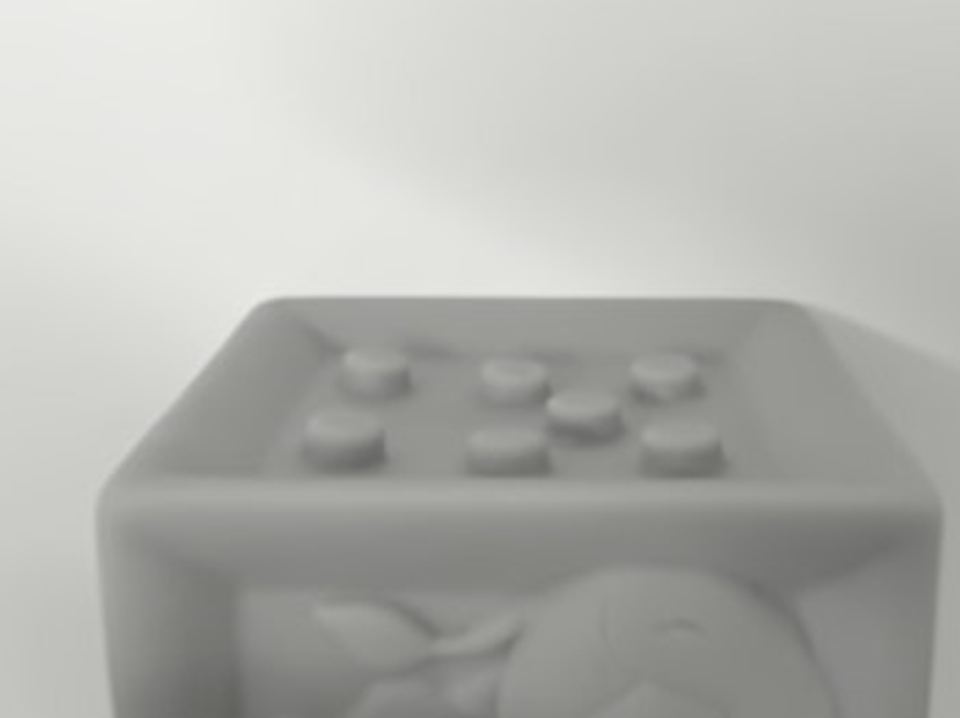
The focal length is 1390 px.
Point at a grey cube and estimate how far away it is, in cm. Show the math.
Pixel: (522, 607)
Opposite edges: (113, 671), (928, 671)
Size in pixels = 928 - 113 = 815 px
True size ~ 5.4 cm
Depth = focal length * true size / size in pixels = 1390 * 5.4 / 815 = 9.2 cm
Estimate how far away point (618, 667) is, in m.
0.093
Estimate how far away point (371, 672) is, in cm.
9.3
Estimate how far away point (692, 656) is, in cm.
9.2
